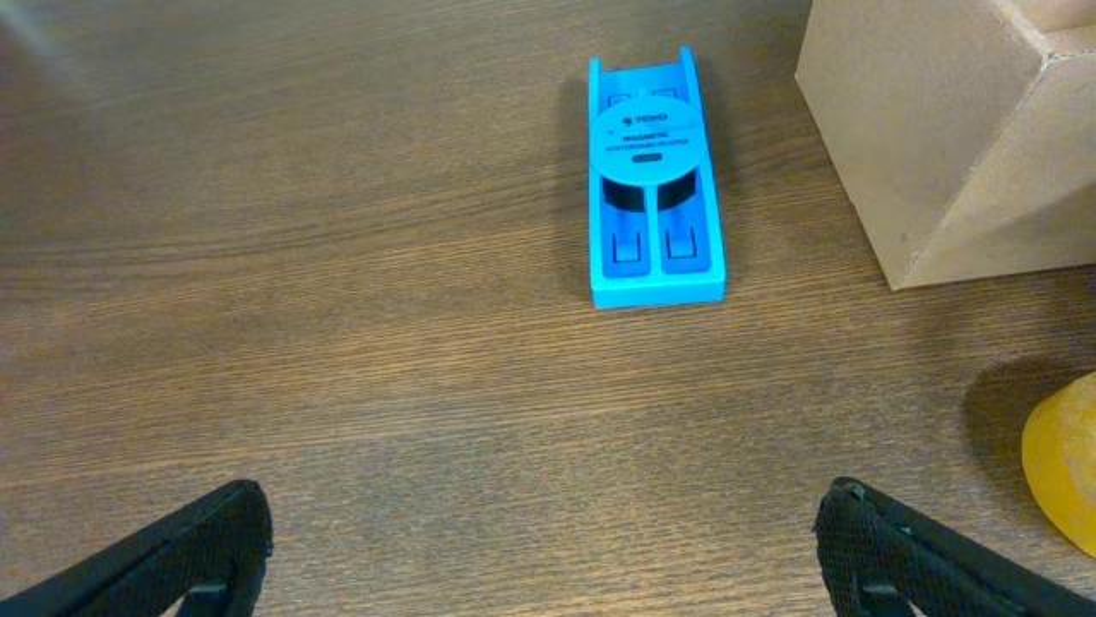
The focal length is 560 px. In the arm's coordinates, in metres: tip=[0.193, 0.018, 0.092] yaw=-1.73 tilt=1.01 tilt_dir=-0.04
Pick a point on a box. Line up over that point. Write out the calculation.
Box: pixel (949, 83)
Where the gripper would land: (601, 573)
Offset right in the picture: about 0.116 m
Offset up in the picture: about 0.124 m
Picture right, in the arm's axes = (cos(yaw), sin(yaw)) = (cos(-1.73), sin(-1.73)) = (-0.159, -0.987)
Picture up, in the arm's axes = (-sin(yaw), cos(yaw)) = (0.987, -0.159)
Move = offset right * picture right + offset up * picture up = 0.116 * (-0.159, -0.987) + 0.124 * (0.987, -0.159) = (0.104, -0.134) m
New position = tip + move = (0.193, 0.018) + (0.104, -0.134) = (0.297, -0.116) m
Length of the move = sqrt(0.104^2 + (-0.134)^2) = 0.170 m
Lined up before the move (within 0.02 m)? 0.170 >= 0.02, so no
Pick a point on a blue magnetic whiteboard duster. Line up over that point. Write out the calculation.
Blue magnetic whiteboard duster: pixel (656, 232)
Where the gripper would land: (601, 573)
Offset right in the picture: about 0.028 m
Offset up in the picture: about 0.122 m
Picture right, in the arm's axes = (cos(yaw), sin(yaw)) = (cos(-1.73), sin(-1.73)) = (-0.159, -0.987)
Picture up, in the arm's axes = (-sin(yaw), cos(yaw)) = (0.987, -0.159)
Move = offset right * picture right + offset up * picture up = 0.028 * (-0.159, -0.987) + 0.122 * (0.987, -0.159) = (0.116, -0.047) m
New position = tip + move = (0.193, 0.018) + (0.116, -0.047) = (0.309, -0.029) m
Length of the move = sqrt(0.116^2 + (-0.047)^2) = 0.125 m
Lined up before the move (within 0.02 m)? 0.125 >= 0.02, so no
